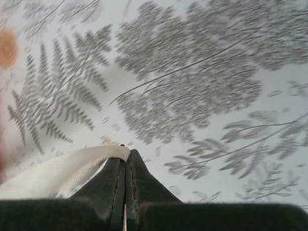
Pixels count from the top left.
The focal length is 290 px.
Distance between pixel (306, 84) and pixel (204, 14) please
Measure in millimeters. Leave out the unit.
79

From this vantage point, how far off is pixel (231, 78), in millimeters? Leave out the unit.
195

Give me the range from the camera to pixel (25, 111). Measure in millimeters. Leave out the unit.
291

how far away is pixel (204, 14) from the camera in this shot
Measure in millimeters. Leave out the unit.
199

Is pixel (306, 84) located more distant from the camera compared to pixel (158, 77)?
No

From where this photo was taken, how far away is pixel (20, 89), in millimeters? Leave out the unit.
292

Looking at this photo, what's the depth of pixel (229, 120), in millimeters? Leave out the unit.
199

